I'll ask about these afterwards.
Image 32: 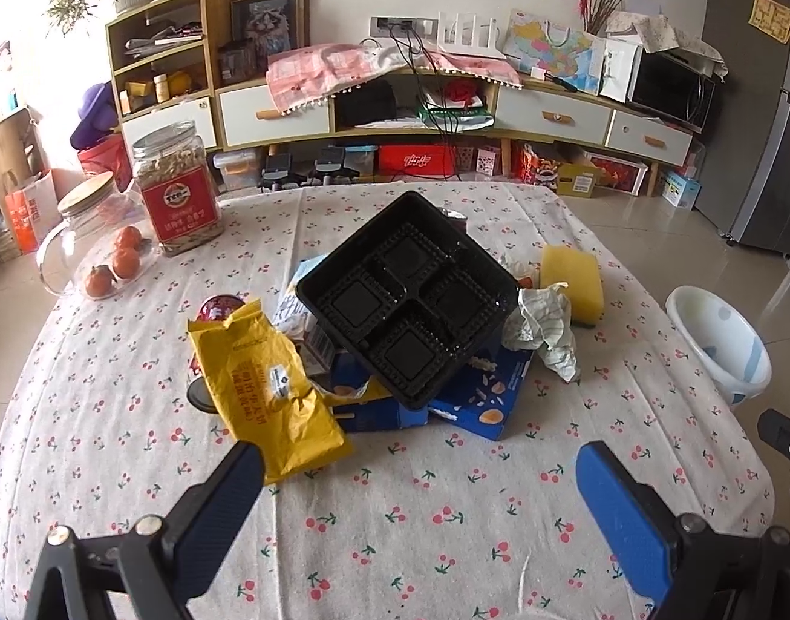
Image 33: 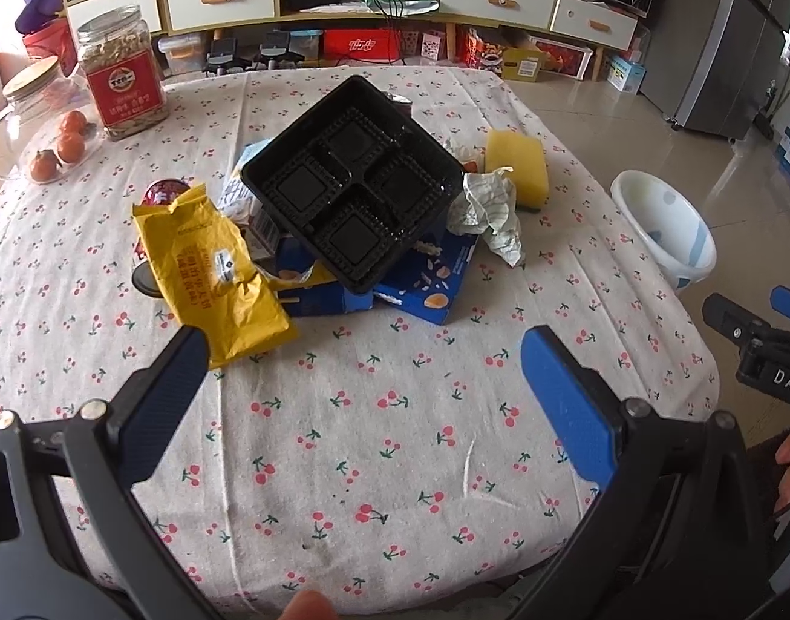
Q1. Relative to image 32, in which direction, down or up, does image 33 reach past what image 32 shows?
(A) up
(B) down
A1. (B) down

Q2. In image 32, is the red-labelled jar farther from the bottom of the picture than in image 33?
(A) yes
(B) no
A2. (B) no

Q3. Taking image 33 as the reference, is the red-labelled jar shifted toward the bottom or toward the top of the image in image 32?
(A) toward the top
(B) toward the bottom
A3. (B) toward the bottom

